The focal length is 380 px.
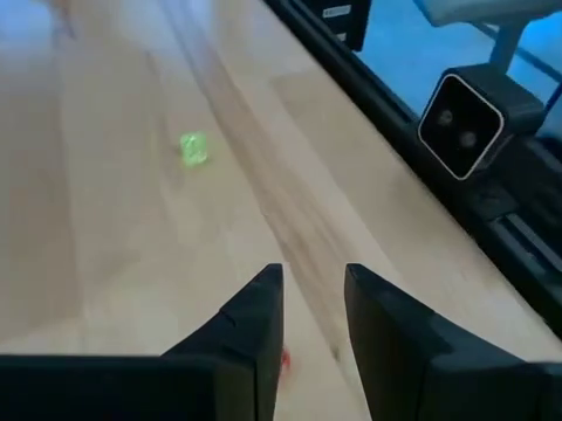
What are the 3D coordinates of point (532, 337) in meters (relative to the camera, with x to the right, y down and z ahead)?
(0.128, 0.065, 0.192)

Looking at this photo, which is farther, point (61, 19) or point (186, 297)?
point (61, 19)

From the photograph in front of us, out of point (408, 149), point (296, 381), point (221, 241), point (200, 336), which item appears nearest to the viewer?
point (200, 336)

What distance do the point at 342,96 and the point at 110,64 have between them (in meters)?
0.19

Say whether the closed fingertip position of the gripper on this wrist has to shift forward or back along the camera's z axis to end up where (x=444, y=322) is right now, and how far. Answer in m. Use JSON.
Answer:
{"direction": "back", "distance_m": 0.039}

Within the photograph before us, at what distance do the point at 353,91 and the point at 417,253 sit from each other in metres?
0.15

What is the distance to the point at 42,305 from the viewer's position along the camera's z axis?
177 mm

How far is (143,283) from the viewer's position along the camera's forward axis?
19.0 cm

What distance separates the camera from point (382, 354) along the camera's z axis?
7.7cm

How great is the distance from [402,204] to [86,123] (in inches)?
8.66

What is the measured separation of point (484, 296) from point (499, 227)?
42mm

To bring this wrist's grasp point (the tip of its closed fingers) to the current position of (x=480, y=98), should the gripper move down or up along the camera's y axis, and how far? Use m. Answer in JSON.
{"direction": "up", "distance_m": 0.080}

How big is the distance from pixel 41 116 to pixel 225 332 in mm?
264

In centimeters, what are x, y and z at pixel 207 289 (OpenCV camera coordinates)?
(-3.7, 4.0, 19.1)

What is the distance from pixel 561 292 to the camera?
0.20 m

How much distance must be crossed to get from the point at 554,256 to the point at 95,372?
24.2 cm

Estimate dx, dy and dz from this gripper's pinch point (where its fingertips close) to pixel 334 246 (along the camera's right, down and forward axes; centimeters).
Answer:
(2.2, 0.0, 10.7)

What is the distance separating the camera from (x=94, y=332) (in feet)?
0.56

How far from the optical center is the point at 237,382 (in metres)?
0.05

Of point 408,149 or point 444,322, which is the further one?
point 408,149

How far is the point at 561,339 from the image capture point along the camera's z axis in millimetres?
193

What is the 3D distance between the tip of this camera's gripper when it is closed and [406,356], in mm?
46

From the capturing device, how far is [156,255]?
20.0 centimetres

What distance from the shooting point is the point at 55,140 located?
0.25 metres

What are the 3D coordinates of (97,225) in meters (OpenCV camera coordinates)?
(-0.102, 0.008, 0.209)

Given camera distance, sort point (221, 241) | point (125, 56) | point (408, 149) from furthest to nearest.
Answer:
1. point (125, 56)
2. point (408, 149)
3. point (221, 241)

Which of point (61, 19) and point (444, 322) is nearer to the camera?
point (444, 322)
